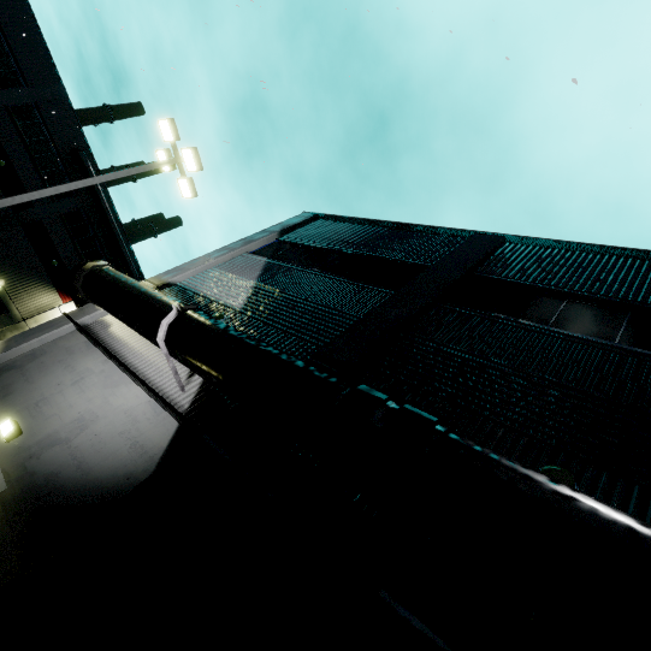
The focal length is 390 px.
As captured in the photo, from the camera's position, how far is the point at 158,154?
12861 millimetres

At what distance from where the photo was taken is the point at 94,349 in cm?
985

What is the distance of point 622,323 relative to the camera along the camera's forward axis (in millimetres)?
7694

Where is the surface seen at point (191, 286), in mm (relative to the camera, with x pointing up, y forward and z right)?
(1279, 12328, -4294)

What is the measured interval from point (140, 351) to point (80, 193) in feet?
98.7

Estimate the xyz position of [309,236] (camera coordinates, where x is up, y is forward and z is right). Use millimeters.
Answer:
(3512, 14802, -621)

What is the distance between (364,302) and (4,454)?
307 inches

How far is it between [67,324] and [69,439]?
4.98 metres

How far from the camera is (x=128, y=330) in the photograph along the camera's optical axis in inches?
412

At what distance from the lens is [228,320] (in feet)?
33.0

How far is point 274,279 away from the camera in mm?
11806

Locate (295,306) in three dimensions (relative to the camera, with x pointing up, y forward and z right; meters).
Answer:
(0.54, 10.16, -0.80)

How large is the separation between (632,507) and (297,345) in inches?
237

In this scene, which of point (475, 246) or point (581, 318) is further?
point (475, 246)

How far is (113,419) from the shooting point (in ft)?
24.4

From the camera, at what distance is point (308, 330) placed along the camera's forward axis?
9.05 meters

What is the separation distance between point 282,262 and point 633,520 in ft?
36.6

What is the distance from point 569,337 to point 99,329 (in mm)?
11509

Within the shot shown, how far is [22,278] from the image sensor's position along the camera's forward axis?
30842 mm

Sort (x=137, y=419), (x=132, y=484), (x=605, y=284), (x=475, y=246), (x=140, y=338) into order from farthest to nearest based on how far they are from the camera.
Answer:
1. (x=475, y=246)
2. (x=140, y=338)
3. (x=605, y=284)
4. (x=137, y=419)
5. (x=132, y=484)

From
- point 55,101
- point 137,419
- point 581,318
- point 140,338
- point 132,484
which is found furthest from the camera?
point 55,101

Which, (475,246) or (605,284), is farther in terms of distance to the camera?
(475,246)
